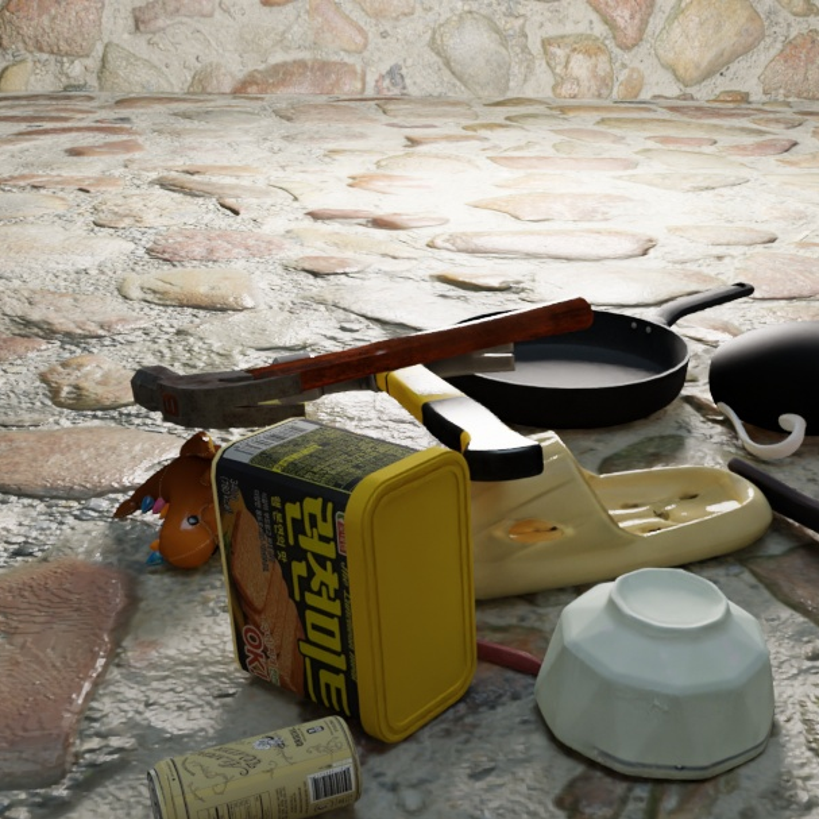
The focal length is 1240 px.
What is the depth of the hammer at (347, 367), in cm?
77.7
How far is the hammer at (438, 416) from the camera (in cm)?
77.0
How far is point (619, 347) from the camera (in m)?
1.024
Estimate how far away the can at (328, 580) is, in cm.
58.7
